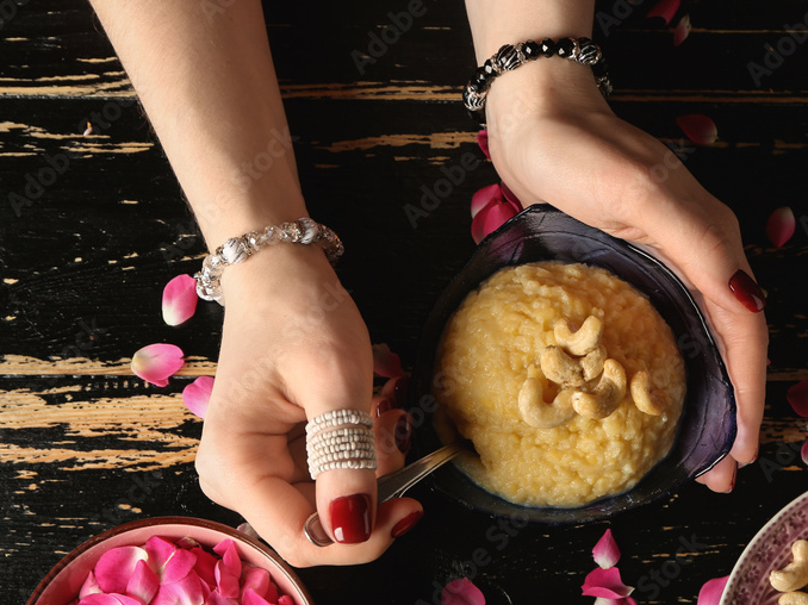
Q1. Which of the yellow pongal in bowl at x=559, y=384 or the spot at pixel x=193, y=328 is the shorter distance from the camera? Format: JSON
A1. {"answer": "yellow pongal in bowl at x=559, y=384"}

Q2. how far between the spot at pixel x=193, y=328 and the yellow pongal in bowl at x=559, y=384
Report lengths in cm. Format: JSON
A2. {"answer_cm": 21.0}

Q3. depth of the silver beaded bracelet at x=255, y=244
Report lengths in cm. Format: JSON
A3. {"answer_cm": 43.3}

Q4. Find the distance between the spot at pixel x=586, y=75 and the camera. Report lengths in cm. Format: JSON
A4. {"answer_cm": 46.4}

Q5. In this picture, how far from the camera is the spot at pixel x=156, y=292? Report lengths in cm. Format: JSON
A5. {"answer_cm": 51.6}

